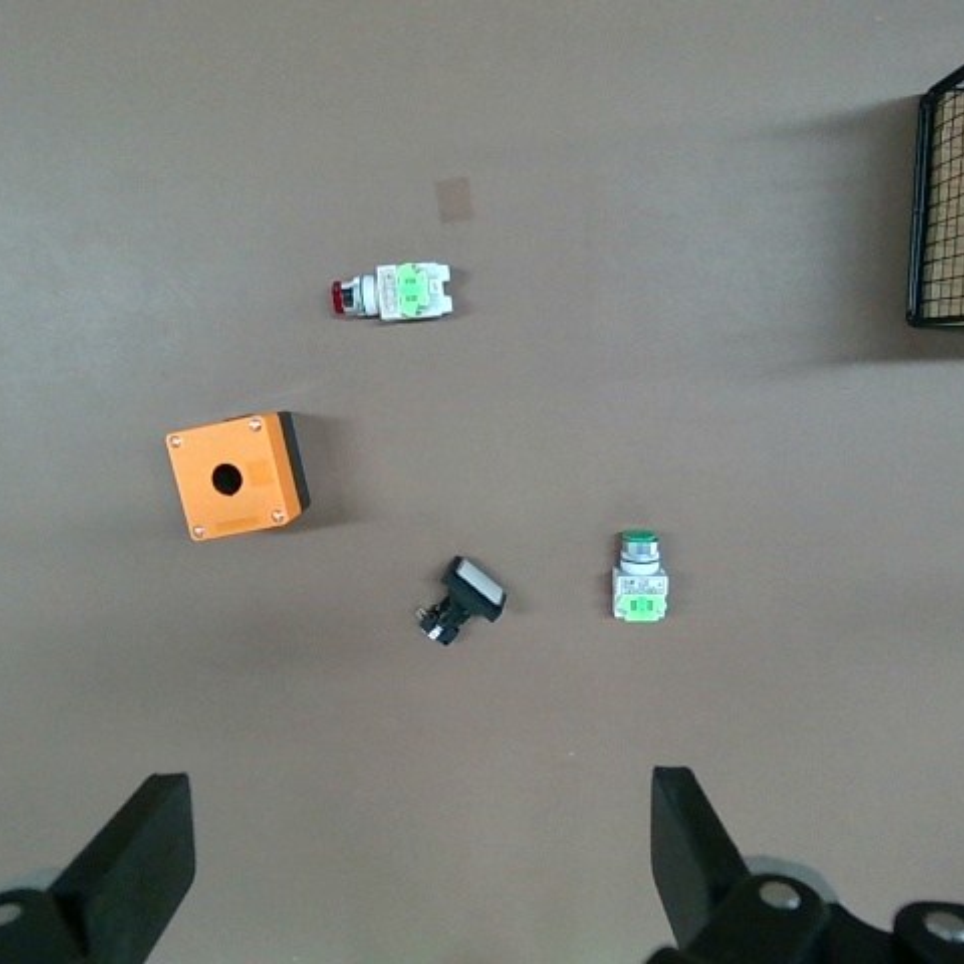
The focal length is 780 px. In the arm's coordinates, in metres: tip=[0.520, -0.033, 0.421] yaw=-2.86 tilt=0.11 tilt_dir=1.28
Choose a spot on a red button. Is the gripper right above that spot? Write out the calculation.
Red button: at (392, 296)
Where the gripper would land: (496, 471)
Gap right in the image ≈ -0.069 m
Gap up in the image ≈ 0.127 m
Image right, in the arm's axes = (cos(yaw), sin(yaw)) = (cos(-2.86), sin(-2.86)) = (-0.961, -0.278)
Image up, in the arm's axes = (-sin(yaw), cos(yaw)) = (0.278, -0.961)
Move = gap right × image right + gap up × image up = -0.069 × (-0.961, -0.278) + 0.127 × (0.278, -0.961) = (0.102, -0.103) m
Goal = tip + move = (0.520, -0.033) + (0.102, -0.103) = (0.622, -0.136) m
Length of the move = √(0.102² + (-0.103)²) = 0.145 m
Lined up (within 0.02 m)? 0.145 ≥ 0.02, so no
